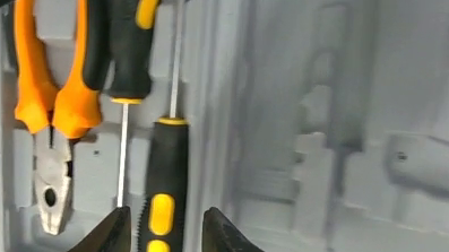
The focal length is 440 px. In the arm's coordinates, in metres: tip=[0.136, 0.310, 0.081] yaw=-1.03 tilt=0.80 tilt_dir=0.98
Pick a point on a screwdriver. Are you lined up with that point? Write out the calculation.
Screwdriver: pixel (167, 168)
Going straight down, the gripper lands at: (216, 186)
Offset right in the picture ~ -0.022 m
Offset up in the picture ~ 0.006 m
Picture right, in the arm's axes = (cos(yaw), sin(yaw)) = (cos(-1.03), sin(-1.03)) = (0.515, -0.857)
Picture up, in the arm's axes = (-sin(yaw), cos(yaw)) = (0.857, 0.515)
Move = offset right * picture right + offset up * picture up = -0.022 * (0.515, -0.857) + 0.006 * (0.857, 0.515) = (-0.006, 0.022) m
New position = tip + move = (0.136, 0.310) + (-0.006, 0.022) = (0.130, 0.332) m
Distance to move = sqrt((-0.006)**2 + 0.022**2) = 0.023 m
Lined up (within 0.02 m)? 0.023 >= 0.02, so no
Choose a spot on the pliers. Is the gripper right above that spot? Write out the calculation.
Pliers: pixel (57, 115)
Going straight down, the gripper lands at: (216, 186)
Offset right in the picture ~ -0.082 m
Offset up in the picture ~ 0.030 m
Picture right, in the arm's axes = (cos(yaw), sin(yaw)) = (cos(-1.03), sin(-1.03)) = (0.515, -0.857)
Picture up, in the arm's axes = (-sin(yaw), cos(yaw)) = (0.857, 0.515)
Move = offset right * picture right + offset up * picture up = -0.082 * (0.515, -0.857) + 0.030 * (0.857, 0.515) = (-0.017, 0.086) m
New position = tip + move = (0.136, 0.310) + (-0.017, 0.086) = (0.119, 0.396) m
Distance to move = sqrt((-0.017)**2 + 0.086**2) = 0.088 m
Lined up (within 0.02 m)? 0.088 >= 0.02, so no
